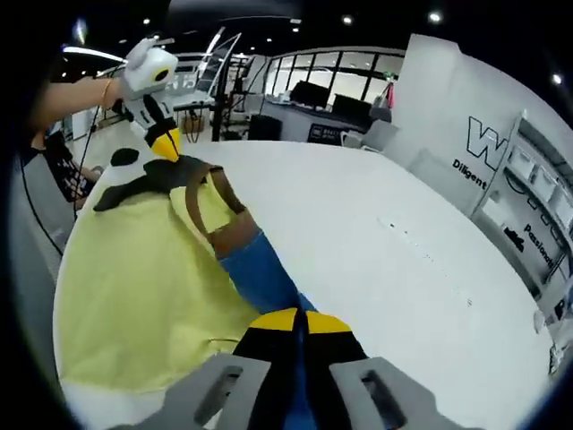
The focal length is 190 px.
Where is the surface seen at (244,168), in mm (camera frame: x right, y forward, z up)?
(-88, 315, 95)

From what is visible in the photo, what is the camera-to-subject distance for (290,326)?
0.278 feet

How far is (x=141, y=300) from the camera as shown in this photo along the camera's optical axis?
10.7 cm

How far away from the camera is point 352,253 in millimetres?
242

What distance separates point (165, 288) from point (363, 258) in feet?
0.77

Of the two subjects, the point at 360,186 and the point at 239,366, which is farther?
the point at 360,186

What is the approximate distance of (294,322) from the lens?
0.297ft

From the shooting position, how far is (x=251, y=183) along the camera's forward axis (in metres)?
0.29

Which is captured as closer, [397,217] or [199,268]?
[199,268]

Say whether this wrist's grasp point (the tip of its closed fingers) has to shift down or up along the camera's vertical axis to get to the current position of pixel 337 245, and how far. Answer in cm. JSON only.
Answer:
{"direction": "up", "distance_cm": 2.5}

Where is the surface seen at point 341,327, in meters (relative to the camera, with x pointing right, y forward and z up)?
(0.024, 0.084, -0.053)

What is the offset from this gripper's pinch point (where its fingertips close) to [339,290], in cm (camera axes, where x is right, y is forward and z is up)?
(3.7, 6.3, -1.7)

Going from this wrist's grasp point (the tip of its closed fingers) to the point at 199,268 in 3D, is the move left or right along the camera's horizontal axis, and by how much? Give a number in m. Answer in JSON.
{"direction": "left", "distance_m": 0.098}

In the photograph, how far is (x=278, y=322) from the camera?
0.09m

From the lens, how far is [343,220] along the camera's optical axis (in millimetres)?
291

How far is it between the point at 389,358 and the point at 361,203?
286mm

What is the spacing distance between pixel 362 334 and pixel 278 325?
120 mm

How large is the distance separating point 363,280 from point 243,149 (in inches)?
13.41

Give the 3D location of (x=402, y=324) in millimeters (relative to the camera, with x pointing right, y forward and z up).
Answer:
(130, 177, -123)

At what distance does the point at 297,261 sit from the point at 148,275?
15.4cm

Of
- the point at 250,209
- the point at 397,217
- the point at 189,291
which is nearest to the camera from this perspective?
the point at 189,291

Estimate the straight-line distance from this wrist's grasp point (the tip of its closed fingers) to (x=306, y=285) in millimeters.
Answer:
55

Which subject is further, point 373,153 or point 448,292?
point 373,153

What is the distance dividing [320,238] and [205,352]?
0.19m

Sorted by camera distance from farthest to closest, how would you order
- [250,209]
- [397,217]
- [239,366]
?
[397,217]
[250,209]
[239,366]

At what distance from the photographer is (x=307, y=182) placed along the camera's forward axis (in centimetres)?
34.7

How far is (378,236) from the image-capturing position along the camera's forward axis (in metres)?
0.29
